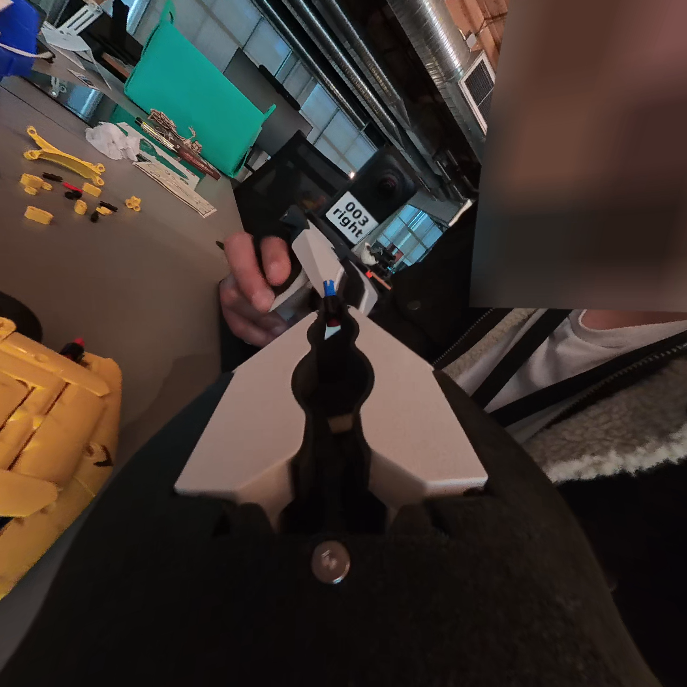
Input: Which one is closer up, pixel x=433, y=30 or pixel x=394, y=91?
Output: pixel x=433, y=30
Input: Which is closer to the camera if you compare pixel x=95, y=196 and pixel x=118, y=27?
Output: pixel x=95, y=196
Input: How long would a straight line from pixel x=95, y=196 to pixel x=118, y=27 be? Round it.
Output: 396 centimetres
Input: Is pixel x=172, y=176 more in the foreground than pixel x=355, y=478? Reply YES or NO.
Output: NO
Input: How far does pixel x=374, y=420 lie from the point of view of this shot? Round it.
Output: 8 centimetres
